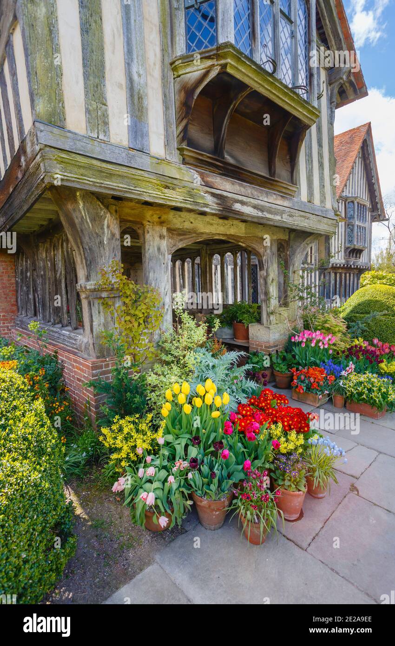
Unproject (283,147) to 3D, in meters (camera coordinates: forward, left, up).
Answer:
(5.11, -1.53, 3.12)

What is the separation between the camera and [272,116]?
4465 mm

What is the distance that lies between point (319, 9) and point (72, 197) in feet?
21.3

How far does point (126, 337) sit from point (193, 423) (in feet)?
4.83

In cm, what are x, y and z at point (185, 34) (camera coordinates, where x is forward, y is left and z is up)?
(345, 14, 347)

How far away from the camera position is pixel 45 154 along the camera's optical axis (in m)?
2.50

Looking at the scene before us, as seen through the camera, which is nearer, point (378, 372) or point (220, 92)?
point (220, 92)

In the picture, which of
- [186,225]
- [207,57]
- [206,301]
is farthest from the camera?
[206,301]

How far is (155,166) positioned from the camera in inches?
130

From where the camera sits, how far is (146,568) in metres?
2.12

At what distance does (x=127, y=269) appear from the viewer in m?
9.39

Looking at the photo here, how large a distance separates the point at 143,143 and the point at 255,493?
12.0 feet

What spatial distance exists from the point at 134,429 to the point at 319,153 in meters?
6.21

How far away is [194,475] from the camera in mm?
2396

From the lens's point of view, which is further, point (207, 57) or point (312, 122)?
point (312, 122)

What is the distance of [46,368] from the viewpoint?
4.28 m

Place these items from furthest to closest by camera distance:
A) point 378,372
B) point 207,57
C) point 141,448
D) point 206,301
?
point 206,301 > point 378,372 > point 207,57 > point 141,448

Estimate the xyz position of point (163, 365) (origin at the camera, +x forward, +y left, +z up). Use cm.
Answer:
(390, 46, -58)

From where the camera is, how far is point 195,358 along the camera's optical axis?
12.6 feet

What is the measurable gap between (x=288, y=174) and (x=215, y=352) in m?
3.48

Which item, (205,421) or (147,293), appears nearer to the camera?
(205,421)

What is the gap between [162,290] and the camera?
158 inches

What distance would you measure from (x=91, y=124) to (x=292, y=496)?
154 inches
